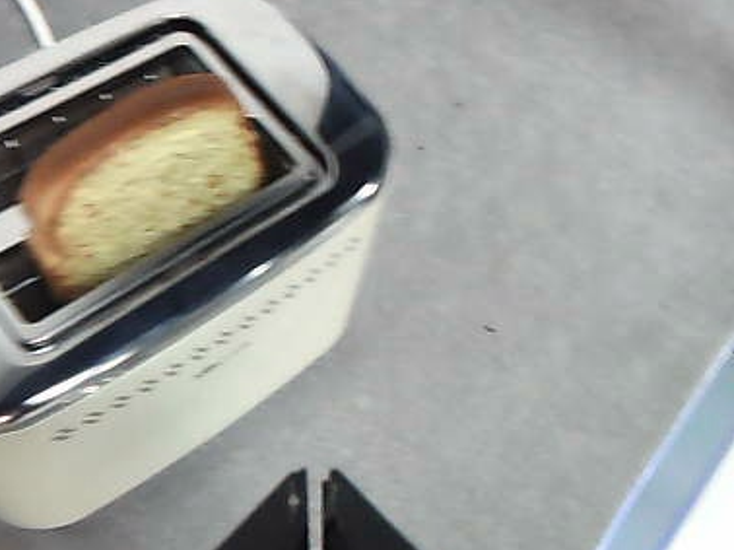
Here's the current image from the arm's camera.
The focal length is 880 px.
Tell me if the bread seen at (x=152, y=166) would slide into a 2 cm opening without touching the sides.
no

How long is the bread seen at (x=152, y=166) at its longest point (centimetres)? A rough figure will do. Leave out the unit.
10

